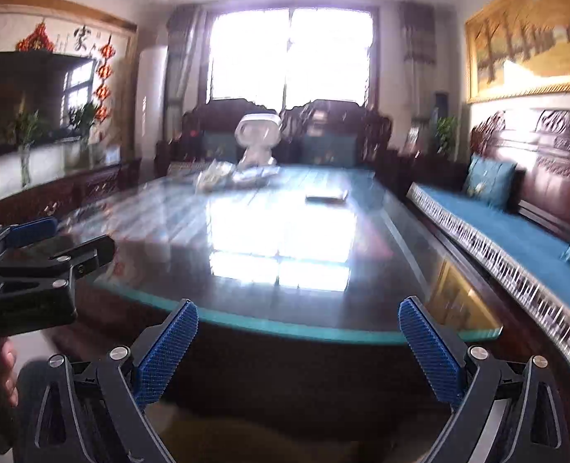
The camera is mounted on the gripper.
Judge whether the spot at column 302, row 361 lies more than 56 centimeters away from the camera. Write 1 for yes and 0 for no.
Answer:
0
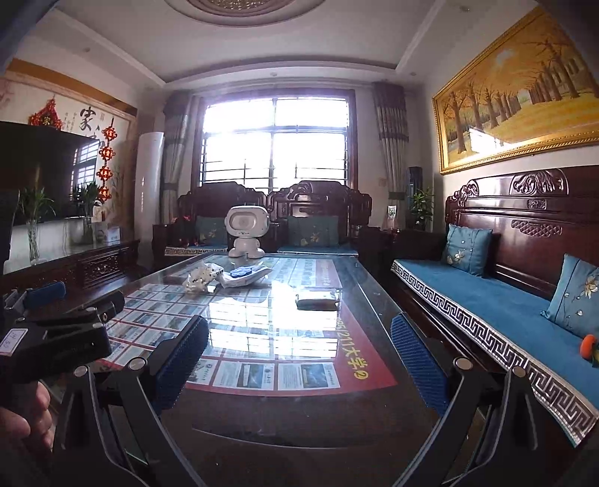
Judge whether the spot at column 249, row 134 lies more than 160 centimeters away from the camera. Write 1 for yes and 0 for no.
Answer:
1
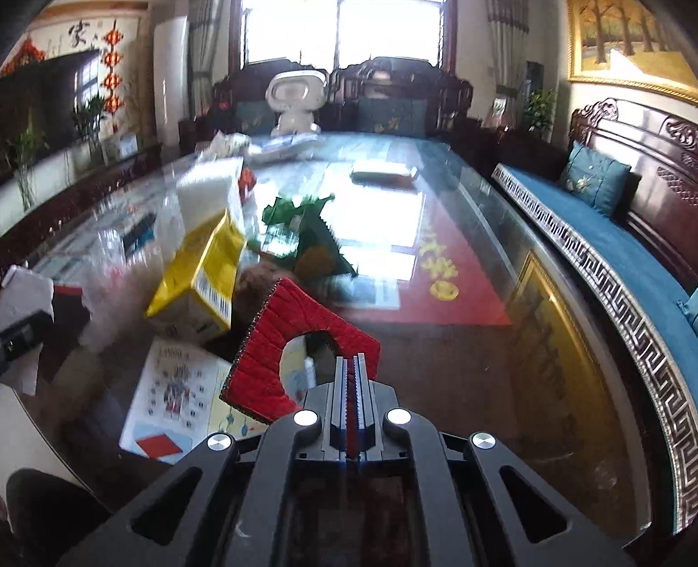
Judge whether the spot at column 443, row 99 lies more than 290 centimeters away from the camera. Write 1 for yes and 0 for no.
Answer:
0
